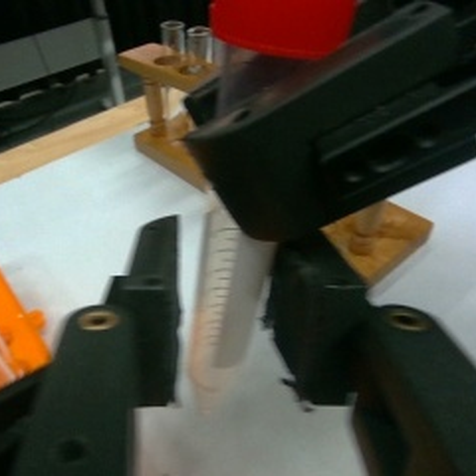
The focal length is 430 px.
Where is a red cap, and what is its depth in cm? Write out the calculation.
Pixel: (292, 28)
Edges: (213, 29), (350, 29)
Size in pixels = 350 - 213 = 137 px
Actual size ≈ 2.0 cm
Distance from the camera = focal length * actual size / size in pixels = 430 * 2.0 / 137 = 6.3 cm
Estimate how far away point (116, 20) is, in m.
2.161
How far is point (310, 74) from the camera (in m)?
0.062
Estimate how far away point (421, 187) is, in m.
0.311
